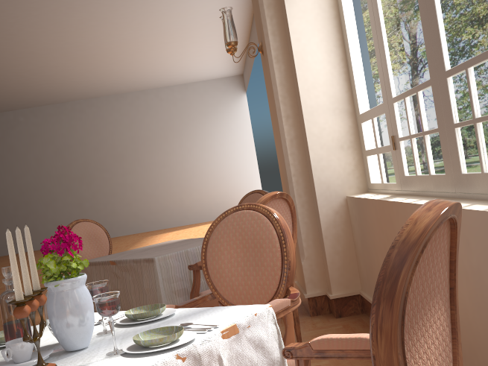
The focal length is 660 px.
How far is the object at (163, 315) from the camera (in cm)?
185.9
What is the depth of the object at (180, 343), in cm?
150.9
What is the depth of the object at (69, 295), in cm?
160.0
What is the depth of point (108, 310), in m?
1.46
